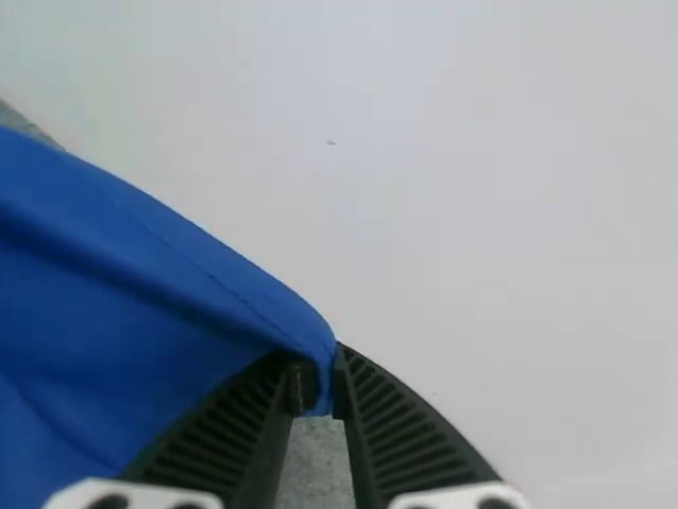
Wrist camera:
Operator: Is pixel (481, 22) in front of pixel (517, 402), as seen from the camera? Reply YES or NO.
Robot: YES
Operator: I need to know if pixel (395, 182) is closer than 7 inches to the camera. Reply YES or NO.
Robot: NO
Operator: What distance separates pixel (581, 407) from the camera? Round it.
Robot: About 16 inches
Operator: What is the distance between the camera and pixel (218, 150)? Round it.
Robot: About 12 inches
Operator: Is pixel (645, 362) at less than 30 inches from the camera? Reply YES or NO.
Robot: YES
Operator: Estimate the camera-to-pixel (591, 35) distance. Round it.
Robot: About 9 inches
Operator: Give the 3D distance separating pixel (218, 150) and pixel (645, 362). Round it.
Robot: About 13 inches
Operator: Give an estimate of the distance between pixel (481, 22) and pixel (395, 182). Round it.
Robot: About 4 inches
